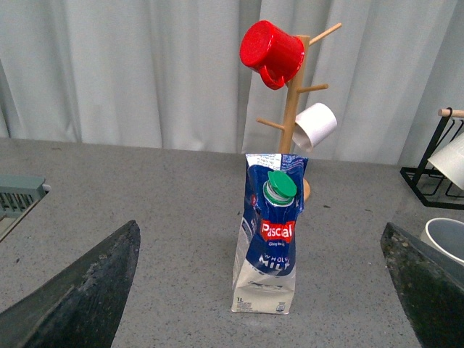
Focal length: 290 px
Question: what's the forward distance to the wooden mug tree at <295, 90> from the fingertips along the approach axis
Give it in cm. Leave out the unit.
Answer: 40.4

Question: what's the forward distance to the red cup at <271, 52> from the fingertips along the approach axis
Give it in cm. Leave out the unit.
Answer: 34.7

Question: what's the forward distance to the small white cup at <316, 122> from the fingertips along the approach axis
Give it in cm. Leave out the unit.
Answer: 41.3

